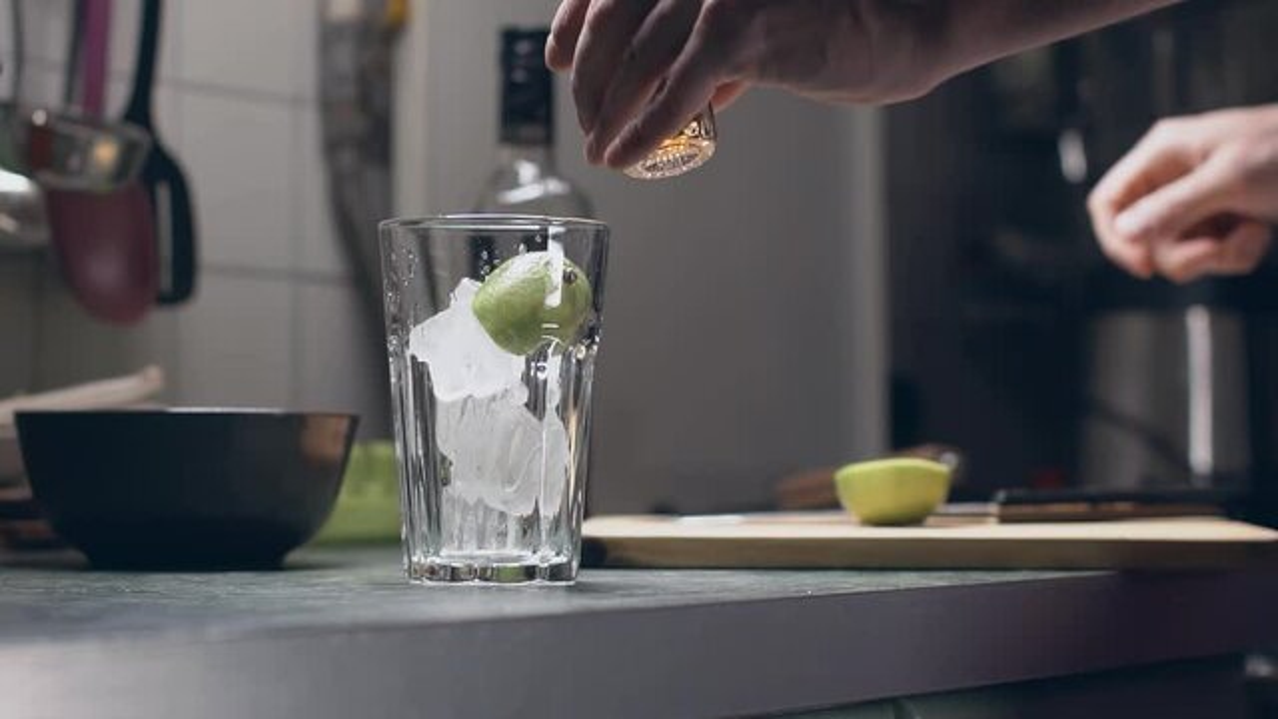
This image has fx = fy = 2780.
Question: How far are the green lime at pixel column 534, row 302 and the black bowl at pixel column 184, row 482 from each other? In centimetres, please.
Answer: About 19.8 centimetres apart.

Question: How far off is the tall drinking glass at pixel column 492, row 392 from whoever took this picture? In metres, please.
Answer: It's roughly 1.040 metres from the lens.

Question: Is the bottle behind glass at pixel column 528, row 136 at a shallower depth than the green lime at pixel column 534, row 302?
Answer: No.

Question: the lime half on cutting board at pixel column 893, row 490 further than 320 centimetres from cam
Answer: No.

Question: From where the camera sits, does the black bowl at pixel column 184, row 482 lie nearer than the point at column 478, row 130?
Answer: Yes.

